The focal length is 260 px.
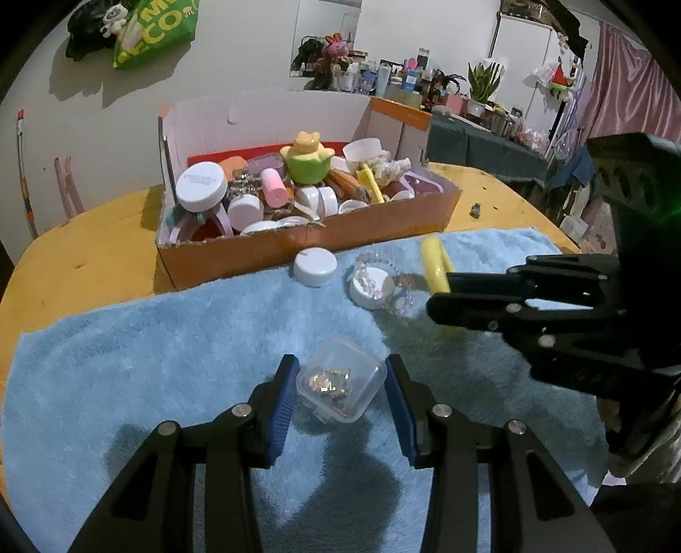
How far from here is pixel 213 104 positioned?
0.222 metres

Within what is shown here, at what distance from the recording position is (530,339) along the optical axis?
8.6 centimetres

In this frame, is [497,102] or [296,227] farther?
[497,102]

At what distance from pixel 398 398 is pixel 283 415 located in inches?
1.69

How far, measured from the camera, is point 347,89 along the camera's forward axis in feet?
2.581

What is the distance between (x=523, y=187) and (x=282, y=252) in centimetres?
162.3

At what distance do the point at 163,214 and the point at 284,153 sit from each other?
11.2 centimetres

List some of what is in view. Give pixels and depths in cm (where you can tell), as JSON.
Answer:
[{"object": "cardboard box", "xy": [297, 238], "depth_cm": 17.7}, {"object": "white lid", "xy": [375, 285], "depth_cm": 17.9}, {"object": "wooden table", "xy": [85, 255]}, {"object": "small clear plastic box", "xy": [340, 378]}, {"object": "cluttered dark counter", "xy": [476, 141], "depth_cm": 69.8}, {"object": "white-capped jar", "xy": [315, 265], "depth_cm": 18.4}]

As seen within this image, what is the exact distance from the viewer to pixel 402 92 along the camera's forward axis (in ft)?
2.352

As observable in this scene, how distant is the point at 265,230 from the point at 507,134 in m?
1.331

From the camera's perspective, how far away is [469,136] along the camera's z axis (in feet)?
2.209

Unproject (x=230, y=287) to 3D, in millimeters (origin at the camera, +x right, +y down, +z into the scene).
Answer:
(-79, -6, 175)

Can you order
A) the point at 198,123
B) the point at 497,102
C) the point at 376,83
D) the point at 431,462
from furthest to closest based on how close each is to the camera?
the point at 497,102 → the point at 376,83 → the point at 198,123 → the point at 431,462

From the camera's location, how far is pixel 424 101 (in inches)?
34.71

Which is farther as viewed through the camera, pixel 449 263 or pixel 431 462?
pixel 449 263

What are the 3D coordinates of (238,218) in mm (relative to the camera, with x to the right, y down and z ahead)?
(-78, -59, 183)

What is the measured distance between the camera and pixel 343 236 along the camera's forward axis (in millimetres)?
201

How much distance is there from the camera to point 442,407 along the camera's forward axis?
7.7 cm
